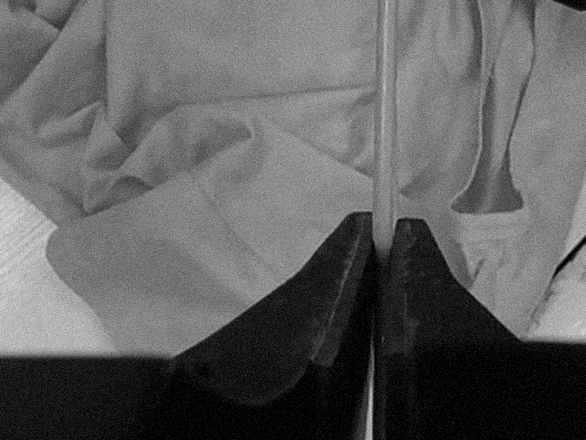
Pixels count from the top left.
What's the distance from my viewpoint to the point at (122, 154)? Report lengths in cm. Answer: From the viewpoint of this photo, the point at (122, 154) is 39.5 centimetres away.
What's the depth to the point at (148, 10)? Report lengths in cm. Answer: Relative to the camera, the point at (148, 10) sits at a depth of 39.1 centimetres.
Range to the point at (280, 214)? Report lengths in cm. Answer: From the viewpoint of this photo, the point at (280, 214) is 39.5 centimetres away.
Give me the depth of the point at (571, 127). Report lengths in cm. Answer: The point at (571, 127) has a depth from the camera of 42.4 centimetres.
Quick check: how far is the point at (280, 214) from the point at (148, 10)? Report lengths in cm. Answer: The point at (280, 214) and the point at (148, 10) sit about 12.7 centimetres from each other.
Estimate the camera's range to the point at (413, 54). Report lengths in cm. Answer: The distance from the camera to the point at (413, 54) is 42.8 centimetres.
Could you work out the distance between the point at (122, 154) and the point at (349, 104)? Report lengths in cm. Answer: The point at (349, 104) lies at a distance from the point at (122, 154) of about 12.5 centimetres.
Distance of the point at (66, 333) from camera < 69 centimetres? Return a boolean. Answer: True
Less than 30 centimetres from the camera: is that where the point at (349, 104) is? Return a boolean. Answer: False
